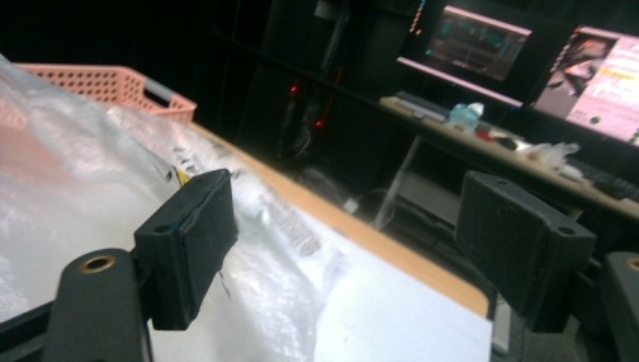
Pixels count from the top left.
**Question:** What's the range from the camera to pixel (329,325)? Roughly is fine.
**Answer:** 0.4 metres.

**Question:** What's the range from the camera to pixel (437,183)? Roughly is fine.
**Answer:** 1.7 metres.

**Question:** What's the range from the camera to pixel (256,71)? Roughly is fine.
**Answer:** 1.5 metres.

**Question:** What's the range from the camera to pixel (421,33)? Roughly is fine.
**Answer:** 1.5 metres.

**Question:** What's the range from the camera to pixel (86,29)? Roughly is fine.
**Answer:** 1.3 metres.

